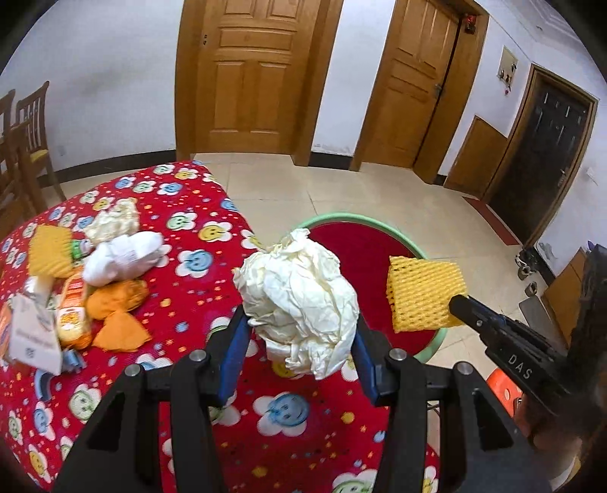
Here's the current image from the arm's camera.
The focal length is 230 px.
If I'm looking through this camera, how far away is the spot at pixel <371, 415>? roughly 5.3 inches
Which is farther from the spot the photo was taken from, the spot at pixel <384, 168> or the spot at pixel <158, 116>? the spot at pixel <384, 168>
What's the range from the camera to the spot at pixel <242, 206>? roughly 48.0 inches
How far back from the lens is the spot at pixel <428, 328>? roughly 6.7 inches
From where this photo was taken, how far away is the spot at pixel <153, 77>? roughly 37.1 inches
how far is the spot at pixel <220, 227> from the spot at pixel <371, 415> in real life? roughly 9.3 inches
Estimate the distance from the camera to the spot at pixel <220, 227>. roughly 9.9 inches
